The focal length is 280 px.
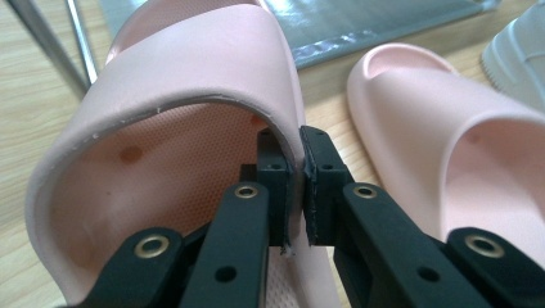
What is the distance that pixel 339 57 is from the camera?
0.937ft

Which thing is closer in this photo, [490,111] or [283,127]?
[283,127]

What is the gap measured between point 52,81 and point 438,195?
12.18 inches

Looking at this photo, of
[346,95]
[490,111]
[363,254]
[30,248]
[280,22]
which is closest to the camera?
[363,254]

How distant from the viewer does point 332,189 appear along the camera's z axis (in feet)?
0.27

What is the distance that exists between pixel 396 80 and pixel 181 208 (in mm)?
166

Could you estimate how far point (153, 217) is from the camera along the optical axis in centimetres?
12.8

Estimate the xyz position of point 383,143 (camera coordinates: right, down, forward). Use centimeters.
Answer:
(8.2, -0.8, 20.2)

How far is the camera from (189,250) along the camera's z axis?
0.07m

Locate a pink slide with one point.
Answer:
(193,82)

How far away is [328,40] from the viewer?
294 mm

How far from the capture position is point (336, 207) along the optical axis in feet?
0.26

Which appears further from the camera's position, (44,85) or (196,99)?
(44,85)

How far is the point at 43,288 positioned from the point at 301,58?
26.0 cm

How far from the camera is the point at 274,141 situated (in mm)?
97

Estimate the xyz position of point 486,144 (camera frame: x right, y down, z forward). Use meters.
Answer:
(0.165, -0.007, 0.211)

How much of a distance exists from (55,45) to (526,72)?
36.1cm

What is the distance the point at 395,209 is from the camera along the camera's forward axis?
68mm
